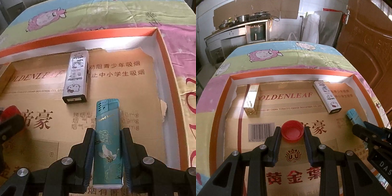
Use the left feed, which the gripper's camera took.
Between the point at (93, 154) and the point at (130, 156), the lens is nearest to the point at (130, 156).
The camera depth at the point at (47, 105) is 167 mm.
The z-distance from the camera to the teal lighter located at (107, 141) is 114 mm.
The distance from the camera to the point at (73, 60) comes out to 185 mm.
The straight-line distance between the teal lighter located at (107, 141) and the point at (169, 103) is 69 mm.
Looking through the camera, the point at (169, 103) is about 130 mm away.
